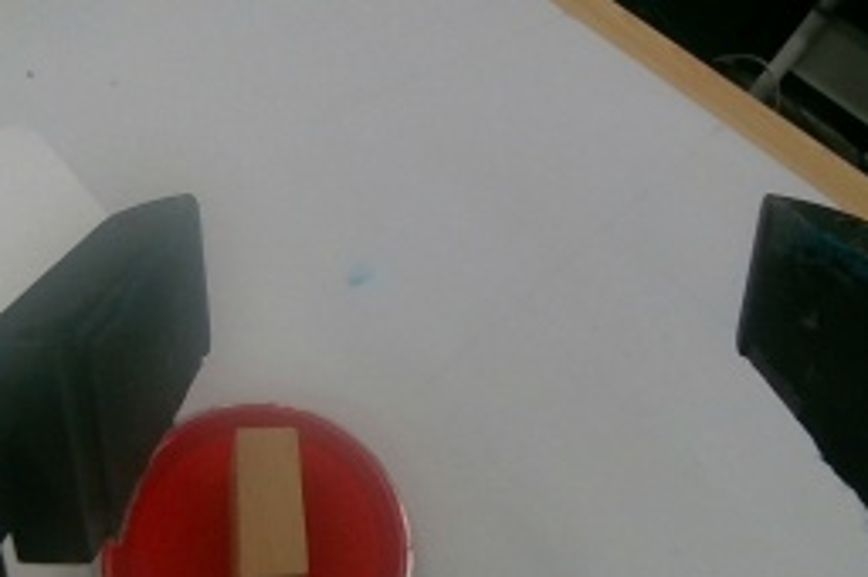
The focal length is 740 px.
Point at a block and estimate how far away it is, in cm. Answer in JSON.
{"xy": [269, 514], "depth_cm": 16.6}
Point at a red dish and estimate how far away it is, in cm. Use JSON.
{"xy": [174, 524], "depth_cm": 18.2}
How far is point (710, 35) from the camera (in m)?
1.737
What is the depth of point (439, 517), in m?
0.218
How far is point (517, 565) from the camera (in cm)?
21.5
